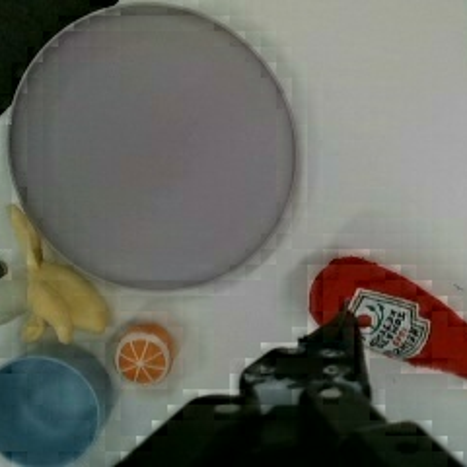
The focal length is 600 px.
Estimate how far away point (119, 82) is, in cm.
51.5
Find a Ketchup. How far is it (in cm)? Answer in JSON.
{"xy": [409, 325], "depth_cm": 50.8}
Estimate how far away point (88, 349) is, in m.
0.54
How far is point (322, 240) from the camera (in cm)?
53.1
